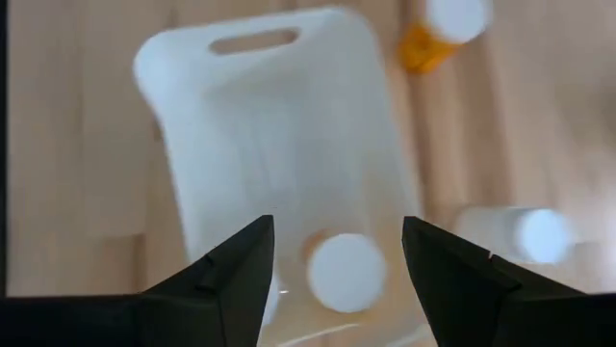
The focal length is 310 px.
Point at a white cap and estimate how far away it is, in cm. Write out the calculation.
Location: (347, 269)
Edges: (309, 286), (384, 261)
Apparent span = √((384 - 309)² + (286 - 261)²) = 79 px
Real span ≈ 4.5 cm
Depth = focal length × real span / apparent span = 310 × 4.5 / 79 = 17.7 cm
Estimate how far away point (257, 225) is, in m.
0.10
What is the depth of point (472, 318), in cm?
6.8
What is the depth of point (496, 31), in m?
0.29
